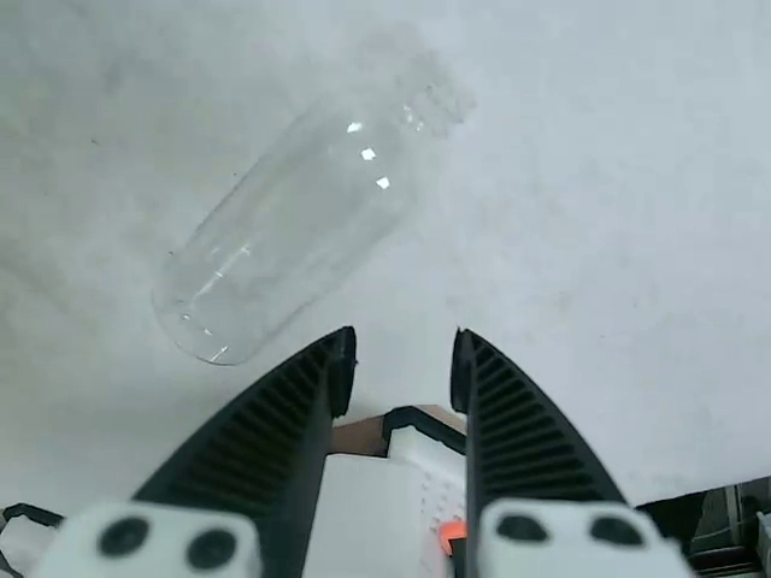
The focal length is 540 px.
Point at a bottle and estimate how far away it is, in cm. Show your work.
Location: (333, 187)
Opposite edges: (258, 160), (362, 261)
Apparent span = √((362 - 258)² + (261 - 160)²) = 145 px
Physical span ≈ 4.8 cm
Distance = focal length · physical span / apparent span = 540 · 4.8 / 145 = 17.9 cm
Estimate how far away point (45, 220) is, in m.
0.189
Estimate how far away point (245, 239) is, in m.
0.189
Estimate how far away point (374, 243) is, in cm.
18.7
